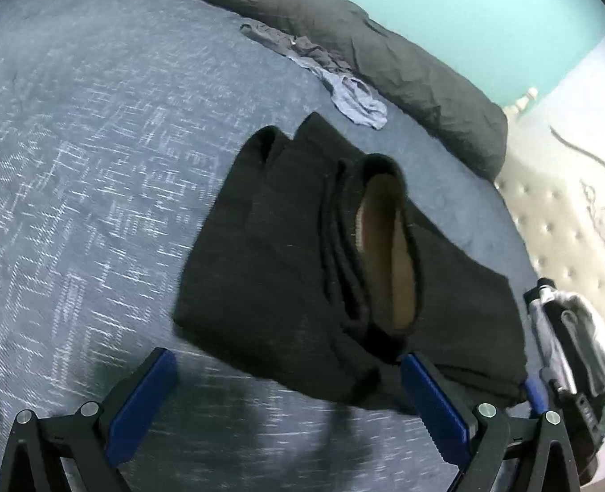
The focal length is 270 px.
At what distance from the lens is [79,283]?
0.097 meters

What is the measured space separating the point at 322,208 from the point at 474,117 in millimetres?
947

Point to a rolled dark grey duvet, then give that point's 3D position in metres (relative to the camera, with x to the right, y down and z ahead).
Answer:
(376, 54), at (0.212, -0.543, 0.625)

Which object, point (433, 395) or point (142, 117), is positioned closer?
point (433, 395)

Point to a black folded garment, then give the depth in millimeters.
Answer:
(287, 250), 137 millimeters

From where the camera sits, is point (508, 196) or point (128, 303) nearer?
point (128, 303)

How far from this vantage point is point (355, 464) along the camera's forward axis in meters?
0.132

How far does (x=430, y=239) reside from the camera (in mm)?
241

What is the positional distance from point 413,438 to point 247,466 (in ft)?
0.463

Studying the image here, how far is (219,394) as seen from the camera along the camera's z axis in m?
0.115

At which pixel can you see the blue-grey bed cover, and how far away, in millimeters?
(63, 187), 110 millimeters

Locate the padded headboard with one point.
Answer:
[567, 214]

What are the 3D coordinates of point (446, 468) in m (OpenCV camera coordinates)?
(0.138, 0.198, 0.166)

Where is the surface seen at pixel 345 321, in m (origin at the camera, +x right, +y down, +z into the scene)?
(0.022, 0.038, 0.134)

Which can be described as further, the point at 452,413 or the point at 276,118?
the point at 276,118

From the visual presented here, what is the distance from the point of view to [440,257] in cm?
24.1

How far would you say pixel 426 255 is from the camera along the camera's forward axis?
0.225m

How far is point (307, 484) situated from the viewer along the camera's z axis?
0.112 meters

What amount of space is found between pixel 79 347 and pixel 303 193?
0.487 feet

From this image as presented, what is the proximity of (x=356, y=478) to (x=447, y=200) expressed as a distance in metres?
0.529

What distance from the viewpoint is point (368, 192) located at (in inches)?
6.80

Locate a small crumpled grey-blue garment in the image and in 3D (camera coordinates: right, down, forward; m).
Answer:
(349,94), at (0.098, -0.308, 0.498)
